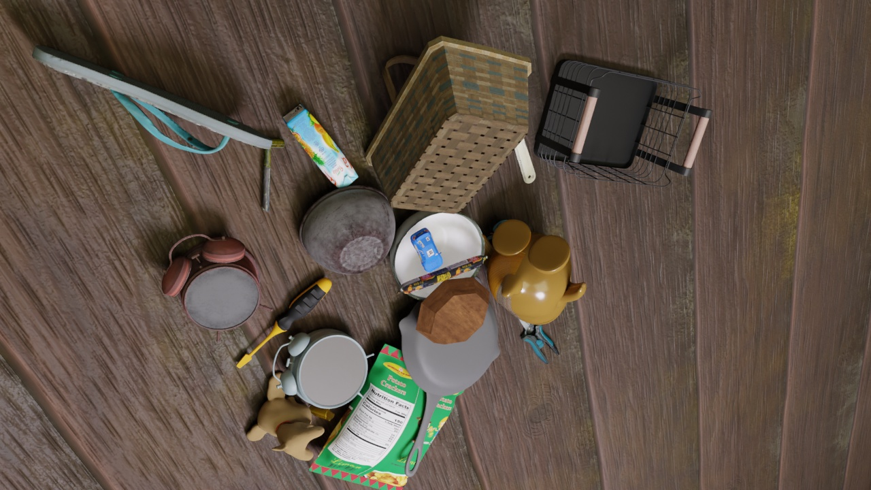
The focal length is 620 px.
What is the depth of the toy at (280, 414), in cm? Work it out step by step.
Edge pixels: (260, 408), (323, 434)
Actual size ≈ 10.8 cm
Size in pixels = √((323 - 260)² + (434 - 408)²) = 68 px
Depth = focal length × actual size / size in pixels = 620 × 10.8 / 68 = 98.5 cm
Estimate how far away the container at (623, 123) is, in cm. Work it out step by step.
Edge pixels: (542, 112), (699, 148)
Actual size ≈ 25.8 cm
Size in pixels = √((699 - 542)² + (148 - 112)²) = 161 px
Depth = focal length × actual size / size in pixels = 620 × 25.8 / 161 = 99.4 cm
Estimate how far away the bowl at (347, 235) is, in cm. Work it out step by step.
Edge pixels: (299, 229), (395, 229)
Actual size ≈ 14.0 cm
Size in pixels = 395 - 299 = 96 px
Depth = focal length × actual size / size in pixels = 620 × 14.0 / 96 = 90.4 cm
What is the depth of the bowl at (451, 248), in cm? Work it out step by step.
Edge pixels: (396, 280), (474, 220)
Actual size ≈ 15.4 cm
Size in pixels = √((474 - 396)² + (280 - 220)²) = 98 px
Depth = focal length × actual size / size in pixels = 620 × 15.4 / 98 = 97.4 cm
